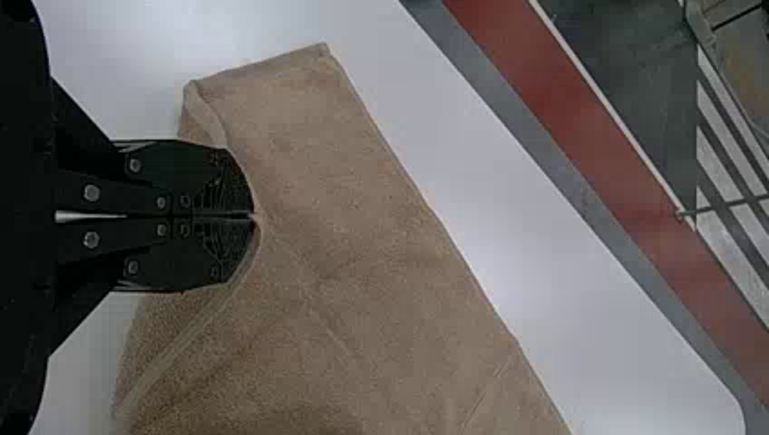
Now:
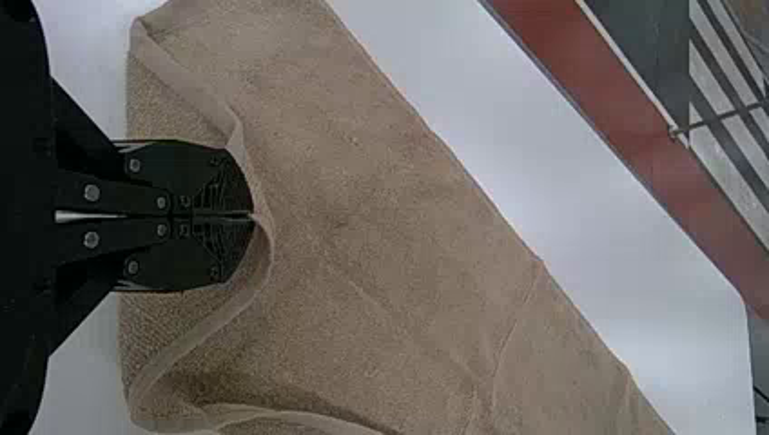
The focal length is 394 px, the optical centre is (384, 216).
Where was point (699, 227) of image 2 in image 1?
[705, 313]
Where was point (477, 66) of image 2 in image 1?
[492, 174]
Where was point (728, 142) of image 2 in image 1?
[736, 229]
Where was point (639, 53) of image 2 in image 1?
[649, 136]
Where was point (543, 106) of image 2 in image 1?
[548, 210]
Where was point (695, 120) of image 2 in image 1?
[702, 205]
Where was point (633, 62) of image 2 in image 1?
[643, 145]
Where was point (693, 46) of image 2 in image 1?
[701, 133]
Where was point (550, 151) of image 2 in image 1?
[552, 252]
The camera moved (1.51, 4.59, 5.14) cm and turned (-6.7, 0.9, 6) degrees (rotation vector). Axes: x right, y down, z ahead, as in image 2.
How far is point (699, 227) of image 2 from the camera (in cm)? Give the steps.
Same point in image 1: (705, 313)
Lens distortion: small
Corrected for the turn = (705, 313) rotated by (6.7, -0.9, -6) degrees = (695, 232)
Disparity in y = 232 - 227 = 5 px, too small to triangulate
Depth: about 303.1 cm
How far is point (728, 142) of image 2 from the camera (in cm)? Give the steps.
Same point in image 1: (736, 229)
Lens distortion: small
Corrected for the turn = (736, 229) rotated by (6.7, -0.9, -6) degrees = (725, 147)
Disparity in y = 147 - 142 = 5 px, too small to triangulate
Depth: about 392.6 cm
